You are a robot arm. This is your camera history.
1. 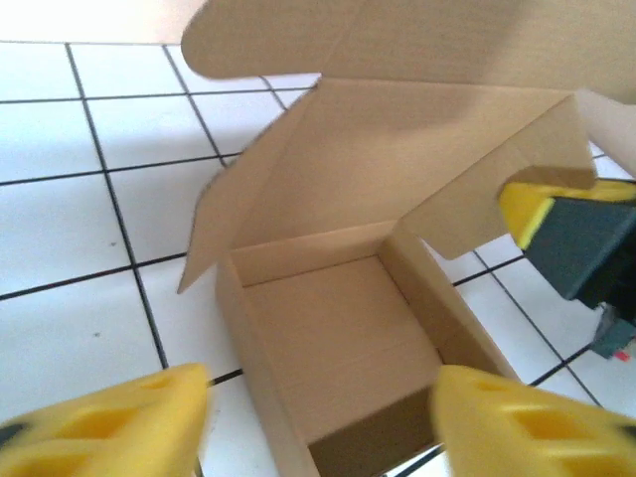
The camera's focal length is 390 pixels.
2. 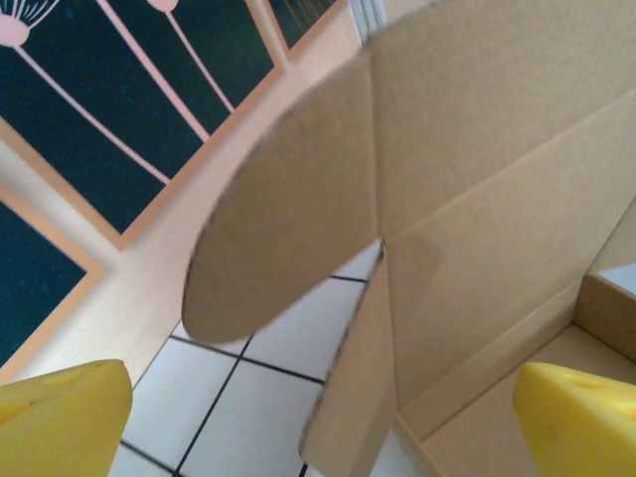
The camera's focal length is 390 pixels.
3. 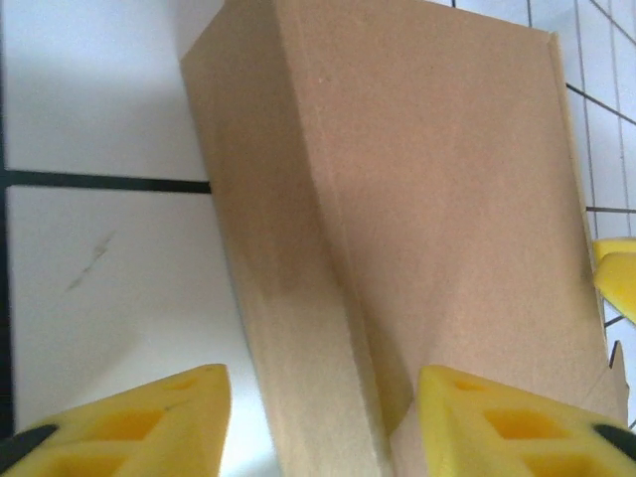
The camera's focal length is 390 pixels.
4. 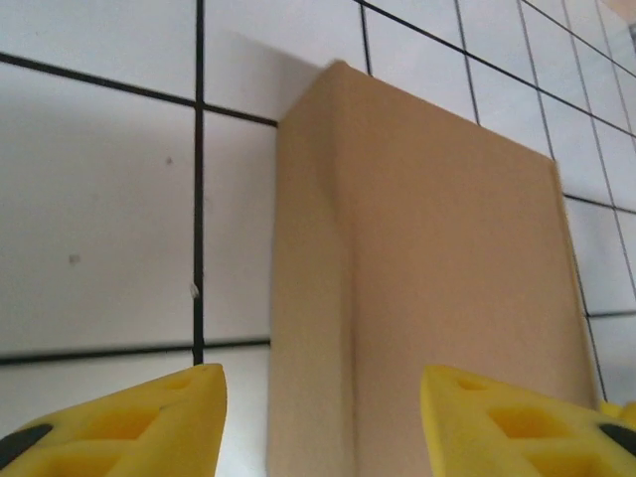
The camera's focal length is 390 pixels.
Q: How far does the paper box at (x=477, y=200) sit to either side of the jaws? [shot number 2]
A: 1.6 in to the right
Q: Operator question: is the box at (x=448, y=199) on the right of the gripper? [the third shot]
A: yes
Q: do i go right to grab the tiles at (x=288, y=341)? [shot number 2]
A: no
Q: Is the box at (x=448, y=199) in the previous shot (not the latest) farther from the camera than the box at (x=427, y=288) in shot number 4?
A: no
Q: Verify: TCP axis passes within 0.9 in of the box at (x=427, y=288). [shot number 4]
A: no
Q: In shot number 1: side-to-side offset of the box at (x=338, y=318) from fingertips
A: 0.6 in to the right
